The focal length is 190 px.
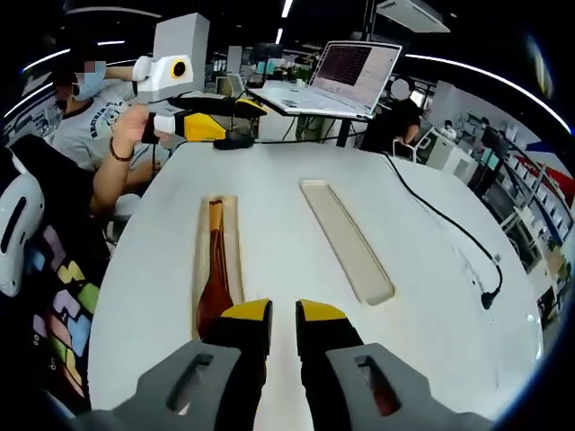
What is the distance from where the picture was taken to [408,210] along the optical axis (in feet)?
1.086

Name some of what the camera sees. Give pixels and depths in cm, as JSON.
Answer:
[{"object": "cutlery case", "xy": [232, 234], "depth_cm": 23.3}, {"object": "brown wooden spoon", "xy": [214, 285], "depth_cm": 16.3}, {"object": "laptop", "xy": [333, 79], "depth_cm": 49.8}]

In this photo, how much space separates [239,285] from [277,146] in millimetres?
369

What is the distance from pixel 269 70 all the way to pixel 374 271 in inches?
160.59

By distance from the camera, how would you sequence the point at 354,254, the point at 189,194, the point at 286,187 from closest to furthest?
the point at 354,254, the point at 189,194, the point at 286,187

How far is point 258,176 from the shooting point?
0.342 meters

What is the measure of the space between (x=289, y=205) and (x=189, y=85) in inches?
9.62

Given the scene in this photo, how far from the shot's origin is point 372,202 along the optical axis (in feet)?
1.087

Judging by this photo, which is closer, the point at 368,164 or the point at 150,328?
the point at 150,328

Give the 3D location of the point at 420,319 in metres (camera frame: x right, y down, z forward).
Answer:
(0.171, 0.131, 0.165)

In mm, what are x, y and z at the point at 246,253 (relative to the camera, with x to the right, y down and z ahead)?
(-45, 45, 217)

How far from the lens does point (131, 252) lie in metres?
0.184

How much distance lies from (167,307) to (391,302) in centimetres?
25.0

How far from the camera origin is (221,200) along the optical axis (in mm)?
253

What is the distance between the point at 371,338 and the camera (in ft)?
0.499

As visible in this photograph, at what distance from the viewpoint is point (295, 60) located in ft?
9.710

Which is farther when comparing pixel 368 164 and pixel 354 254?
pixel 368 164

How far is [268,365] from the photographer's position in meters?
0.127
